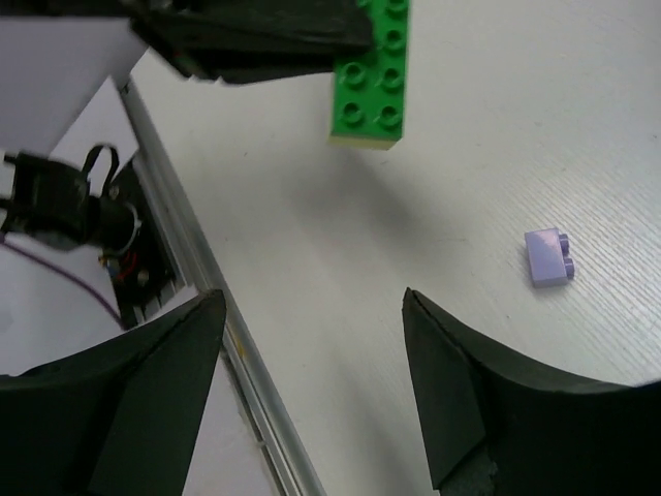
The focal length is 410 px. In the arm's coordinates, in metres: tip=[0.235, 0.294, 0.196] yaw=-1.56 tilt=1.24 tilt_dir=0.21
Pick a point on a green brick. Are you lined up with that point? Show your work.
Green brick: at (370, 80)
Going straight down, the gripper lands at: (443, 339)
Gap right in the picture: about 0.023 m (as if seen from straight overhead; perspective puts the point's pixel left of the landing spot)
Gap up in the picture: about 0.093 m
Picture right, in the arm's axes = (cos(yaw), sin(yaw)) = (cos(-1.56), sin(-1.56)) = (0.011, -1.000)
Picture up, in the arm's axes = (-sin(yaw), cos(yaw)) = (1.000, 0.011)
Move = gap right * picture right + gap up * picture up = 0.023 * (0.011, -1.000) + 0.093 * (1.000, 0.011) = (0.093, -0.022) m
New position = tip + move = (0.235, 0.294) + (0.093, -0.022) = (0.328, 0.272) m
Distance to move = sqrt(0.093^2 + (-0.022)^2) = 0.096 m
Lined up (within 0.02 m)? 0.096 >= 0.02, so no
